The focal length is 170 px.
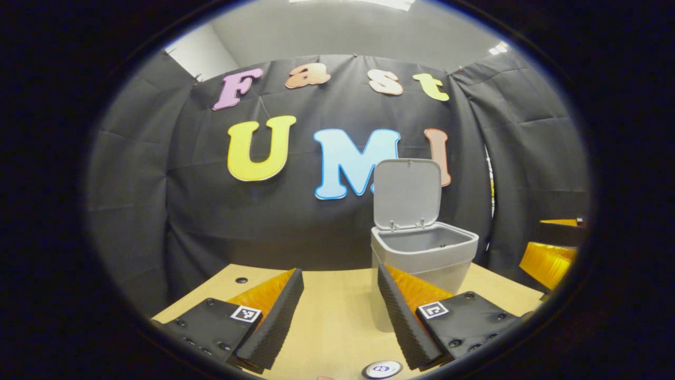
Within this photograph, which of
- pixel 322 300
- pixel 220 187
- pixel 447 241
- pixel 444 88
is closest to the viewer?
pixel 447 241

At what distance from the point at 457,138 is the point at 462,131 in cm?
11.7

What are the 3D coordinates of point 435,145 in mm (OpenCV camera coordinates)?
(547, -305, 788)

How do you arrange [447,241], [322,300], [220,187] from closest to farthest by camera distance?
[447,241] → [322,300] → [220,187]

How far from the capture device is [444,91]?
0.864 m

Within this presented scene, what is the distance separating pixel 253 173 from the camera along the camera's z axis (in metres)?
0.691

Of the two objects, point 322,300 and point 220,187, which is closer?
point 322,300

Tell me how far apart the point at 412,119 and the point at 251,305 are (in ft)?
3.393

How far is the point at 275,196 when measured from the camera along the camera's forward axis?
2.276 ft

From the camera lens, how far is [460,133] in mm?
840

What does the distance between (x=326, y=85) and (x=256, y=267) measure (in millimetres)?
1164

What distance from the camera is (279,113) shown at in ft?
2.400

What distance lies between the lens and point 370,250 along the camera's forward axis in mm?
717

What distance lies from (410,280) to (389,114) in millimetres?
918

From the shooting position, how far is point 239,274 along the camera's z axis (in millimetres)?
586

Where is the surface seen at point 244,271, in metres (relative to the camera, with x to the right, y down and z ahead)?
(-0.436, 0.413, 0.630)

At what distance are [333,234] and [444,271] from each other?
0.515 meters

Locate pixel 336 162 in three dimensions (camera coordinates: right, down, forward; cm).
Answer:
(-0.3, -15.5, 71.8)

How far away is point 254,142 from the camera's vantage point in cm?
70.8

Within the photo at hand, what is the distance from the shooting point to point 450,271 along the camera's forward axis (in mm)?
245

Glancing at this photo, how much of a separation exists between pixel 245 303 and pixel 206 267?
0.999 meters

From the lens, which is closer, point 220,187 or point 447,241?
point 447,241

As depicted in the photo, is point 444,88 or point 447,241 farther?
point 444,88
